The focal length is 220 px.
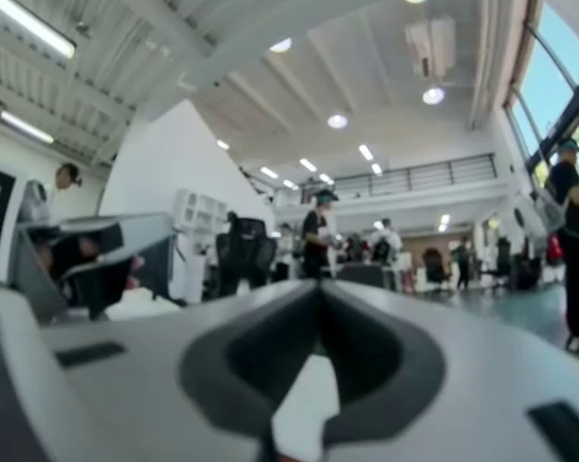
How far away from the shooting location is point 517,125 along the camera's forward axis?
117.32 inches

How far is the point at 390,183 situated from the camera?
583.8cm

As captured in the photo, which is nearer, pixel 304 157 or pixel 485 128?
pixel 485 128

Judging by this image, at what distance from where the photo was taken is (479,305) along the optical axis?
2.801 m

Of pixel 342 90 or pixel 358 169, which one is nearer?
pixel 342 90

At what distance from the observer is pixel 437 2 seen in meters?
2.102

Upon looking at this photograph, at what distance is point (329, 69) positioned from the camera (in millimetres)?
4657

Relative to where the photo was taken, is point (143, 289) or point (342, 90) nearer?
point (143, 289)

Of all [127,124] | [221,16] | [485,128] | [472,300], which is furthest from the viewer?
[485,128]

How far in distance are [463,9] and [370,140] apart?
437.1 cm

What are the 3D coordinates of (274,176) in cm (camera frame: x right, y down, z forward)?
(-63.3, -213.5, 847.1)

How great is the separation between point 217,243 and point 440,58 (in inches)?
214.83

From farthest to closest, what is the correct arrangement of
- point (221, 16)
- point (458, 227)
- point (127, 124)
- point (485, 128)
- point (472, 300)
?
point (458, 227)
point (485, 128)
point (472, 300)
point (127, 124)
point (221, 16)

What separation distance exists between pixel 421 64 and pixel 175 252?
551.5 cm

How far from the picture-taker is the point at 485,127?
4223 mm

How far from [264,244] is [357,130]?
238.80 inches

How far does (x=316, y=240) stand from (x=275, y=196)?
6.545 metres

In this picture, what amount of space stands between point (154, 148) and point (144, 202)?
0.899m

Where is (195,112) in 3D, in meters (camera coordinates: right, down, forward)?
(-2.000, -2.308, 3.892)

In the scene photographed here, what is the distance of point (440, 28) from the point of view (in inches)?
93.03

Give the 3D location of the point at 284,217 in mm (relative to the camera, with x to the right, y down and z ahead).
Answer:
(-183, -479, 7751)

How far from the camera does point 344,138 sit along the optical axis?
6.536m

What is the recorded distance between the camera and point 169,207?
11.714ft
